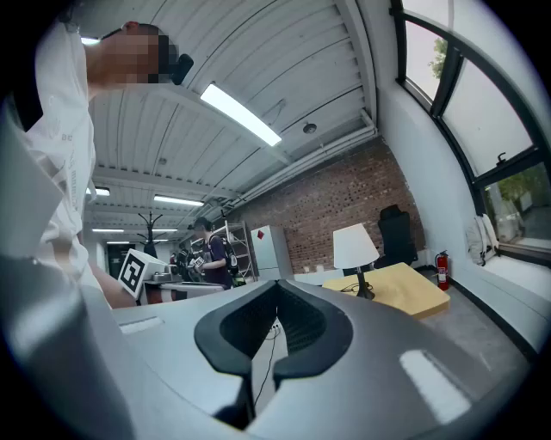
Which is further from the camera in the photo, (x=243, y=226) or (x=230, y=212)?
(x=230, y=212)

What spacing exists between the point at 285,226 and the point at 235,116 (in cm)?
235.4

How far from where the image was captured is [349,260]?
491mm

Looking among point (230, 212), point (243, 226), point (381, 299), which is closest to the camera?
point (381, 299)

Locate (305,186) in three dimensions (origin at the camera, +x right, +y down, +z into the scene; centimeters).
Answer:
(59.8, -65.7, 278.4)

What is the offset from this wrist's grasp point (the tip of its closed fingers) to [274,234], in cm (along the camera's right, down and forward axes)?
(-6.8, 31.9, 252.7)

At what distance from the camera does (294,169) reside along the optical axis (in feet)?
8.570

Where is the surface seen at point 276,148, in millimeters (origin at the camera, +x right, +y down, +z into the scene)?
(-21, -1281, 2300)

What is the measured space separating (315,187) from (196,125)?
238.0cm

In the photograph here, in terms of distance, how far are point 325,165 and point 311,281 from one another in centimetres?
247.4

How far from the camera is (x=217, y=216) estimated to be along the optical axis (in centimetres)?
432.9

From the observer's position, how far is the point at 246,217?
3796mm

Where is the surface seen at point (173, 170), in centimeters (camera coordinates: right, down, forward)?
(-209.7, -91.4, 213.2)

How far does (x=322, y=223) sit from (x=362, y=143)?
1799 millimetres

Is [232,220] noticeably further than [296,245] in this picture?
Yes

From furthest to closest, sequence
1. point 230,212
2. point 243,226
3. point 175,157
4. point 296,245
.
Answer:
point 230,212
point 243,226
point 296,245
point 175,157

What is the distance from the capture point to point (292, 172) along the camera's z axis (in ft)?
8.776

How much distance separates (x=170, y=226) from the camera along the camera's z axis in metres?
4.112

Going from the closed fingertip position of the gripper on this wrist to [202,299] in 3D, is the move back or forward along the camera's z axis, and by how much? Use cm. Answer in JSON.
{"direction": "back", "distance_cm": 3.4}

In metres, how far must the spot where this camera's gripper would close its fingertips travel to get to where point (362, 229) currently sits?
0.568

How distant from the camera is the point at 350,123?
200.3cm

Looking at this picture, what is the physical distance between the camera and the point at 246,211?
3809 mm

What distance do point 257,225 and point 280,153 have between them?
195.5cm

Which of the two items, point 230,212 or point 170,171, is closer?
point 170,171

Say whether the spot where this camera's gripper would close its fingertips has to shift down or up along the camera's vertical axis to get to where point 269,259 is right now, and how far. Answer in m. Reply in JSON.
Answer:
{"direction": "down", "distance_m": 0.812}

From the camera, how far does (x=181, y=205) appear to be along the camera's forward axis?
11.726 feet

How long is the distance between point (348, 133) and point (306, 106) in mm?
1099
